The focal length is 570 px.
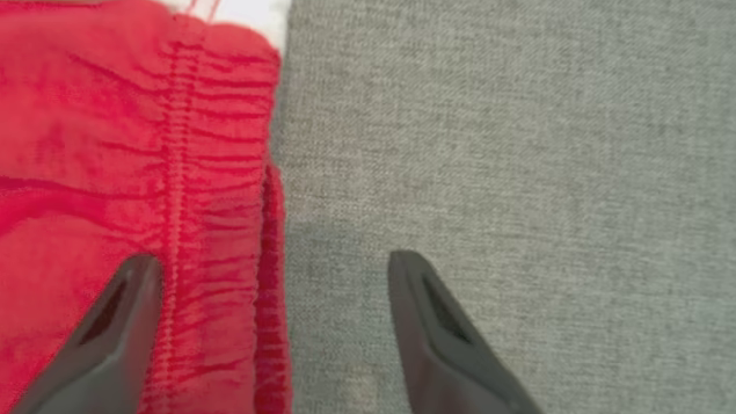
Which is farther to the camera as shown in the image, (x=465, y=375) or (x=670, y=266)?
(x=670, y=266)

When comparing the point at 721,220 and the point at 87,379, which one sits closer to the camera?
the point at 87,379

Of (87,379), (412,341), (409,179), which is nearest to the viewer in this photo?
(87,379)

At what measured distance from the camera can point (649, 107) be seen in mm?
165

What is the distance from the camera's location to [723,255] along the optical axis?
0.167 metres

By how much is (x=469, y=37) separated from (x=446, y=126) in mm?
24

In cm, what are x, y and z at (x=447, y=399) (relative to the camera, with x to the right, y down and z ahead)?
(1.1, 2.7, 8.4)

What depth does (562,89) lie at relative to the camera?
0.159 m

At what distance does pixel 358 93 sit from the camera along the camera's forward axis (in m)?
0.146

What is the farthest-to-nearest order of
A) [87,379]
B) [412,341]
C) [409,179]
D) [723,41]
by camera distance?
[723,41], [409,179], [412,341], [87,379]

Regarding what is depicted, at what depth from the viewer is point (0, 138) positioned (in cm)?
10.3

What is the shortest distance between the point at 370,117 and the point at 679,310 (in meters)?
0.094

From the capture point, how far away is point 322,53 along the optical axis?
5.69 inches

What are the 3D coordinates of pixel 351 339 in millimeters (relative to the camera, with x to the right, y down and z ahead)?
(-4, 33, 142)

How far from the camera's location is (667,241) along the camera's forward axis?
0.535ft

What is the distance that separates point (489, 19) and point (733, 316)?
0.099 metres

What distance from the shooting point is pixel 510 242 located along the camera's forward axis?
0.153 meters

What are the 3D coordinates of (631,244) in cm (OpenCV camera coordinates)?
(6.6, 1.0, 16.1)

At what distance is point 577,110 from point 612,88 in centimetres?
1.1

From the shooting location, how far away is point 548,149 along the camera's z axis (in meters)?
0.157

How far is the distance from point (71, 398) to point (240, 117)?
61 millimetres

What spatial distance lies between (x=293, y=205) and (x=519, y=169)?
0.058 m

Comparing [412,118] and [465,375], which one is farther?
[412,118]
